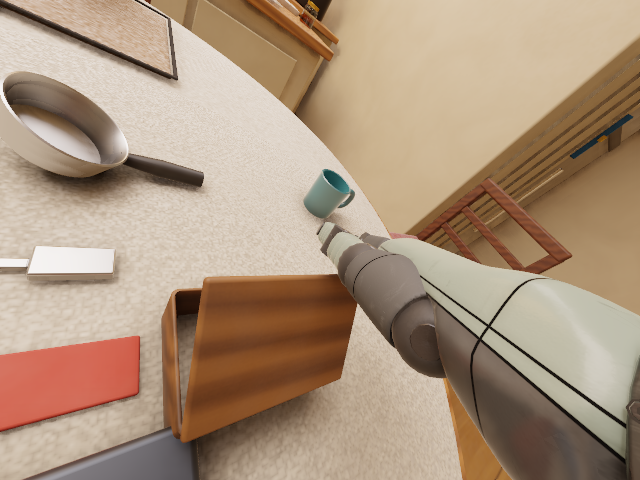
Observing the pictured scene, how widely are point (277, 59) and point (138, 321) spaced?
1.890 meters

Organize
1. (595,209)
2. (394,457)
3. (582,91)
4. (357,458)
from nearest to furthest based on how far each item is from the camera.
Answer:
(357,458), (394,457), (582,91), (595,209)

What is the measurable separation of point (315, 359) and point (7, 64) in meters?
0.494

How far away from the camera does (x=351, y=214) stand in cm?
56.0

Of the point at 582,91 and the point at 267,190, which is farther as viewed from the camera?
the point at 582,91

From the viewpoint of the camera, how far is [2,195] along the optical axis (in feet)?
0.685

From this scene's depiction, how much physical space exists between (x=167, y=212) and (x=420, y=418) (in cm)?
40.3

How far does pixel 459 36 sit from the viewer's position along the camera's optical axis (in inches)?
60.88

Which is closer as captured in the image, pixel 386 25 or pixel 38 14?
pixel 38 14

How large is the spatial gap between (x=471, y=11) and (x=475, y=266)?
2190mm

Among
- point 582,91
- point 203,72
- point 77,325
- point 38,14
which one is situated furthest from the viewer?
point 582,91

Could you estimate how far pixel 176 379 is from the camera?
16.1 centimetres

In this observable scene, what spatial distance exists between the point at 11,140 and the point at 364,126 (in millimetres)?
2191

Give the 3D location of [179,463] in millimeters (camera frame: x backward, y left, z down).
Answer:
(-148, 86, 136)

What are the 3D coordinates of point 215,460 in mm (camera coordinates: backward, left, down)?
(-180, 77, 163)

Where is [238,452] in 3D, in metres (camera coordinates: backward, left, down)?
(-0.190, 0.064, 0.166)

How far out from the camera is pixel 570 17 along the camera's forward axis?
1159 mm

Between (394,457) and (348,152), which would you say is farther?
(348,152)

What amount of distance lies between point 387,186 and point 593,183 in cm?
166.0

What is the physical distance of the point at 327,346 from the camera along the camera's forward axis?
0.654 feet

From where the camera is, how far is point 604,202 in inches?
74.38

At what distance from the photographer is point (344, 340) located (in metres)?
0.212

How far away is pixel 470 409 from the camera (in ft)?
0.213
